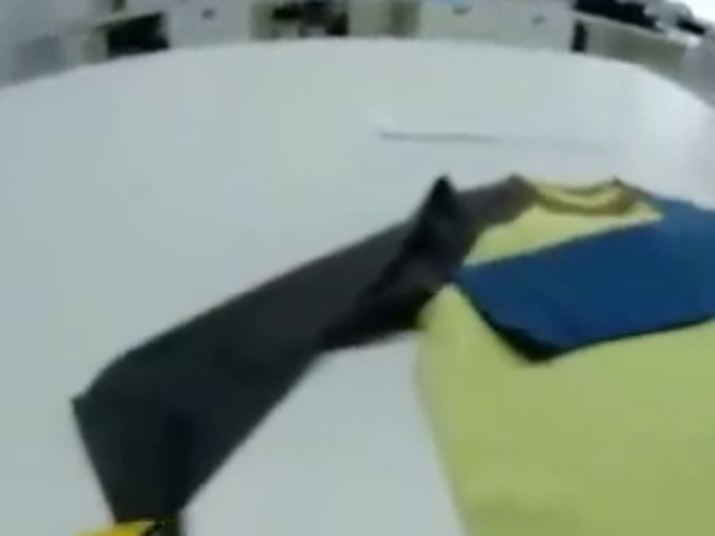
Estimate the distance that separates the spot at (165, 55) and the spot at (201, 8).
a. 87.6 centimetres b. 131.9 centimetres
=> b. 131.9 centimetres
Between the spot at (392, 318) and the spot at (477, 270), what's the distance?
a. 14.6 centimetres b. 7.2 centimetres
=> b. 7.2 centimetres
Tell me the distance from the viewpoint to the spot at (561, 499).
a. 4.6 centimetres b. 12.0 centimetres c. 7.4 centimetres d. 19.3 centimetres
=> d. 19.3 centimetres
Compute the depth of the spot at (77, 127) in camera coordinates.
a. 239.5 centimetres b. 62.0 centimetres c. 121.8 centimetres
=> b. 62.0 centimetres
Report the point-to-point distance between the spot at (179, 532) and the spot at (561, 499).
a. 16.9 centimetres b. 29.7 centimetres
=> a. 16.9 centimetres
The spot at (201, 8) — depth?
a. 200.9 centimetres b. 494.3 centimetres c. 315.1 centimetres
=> a. 200.9 centimetres
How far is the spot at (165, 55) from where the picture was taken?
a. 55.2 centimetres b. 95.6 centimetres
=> b. 95.6 centimetres
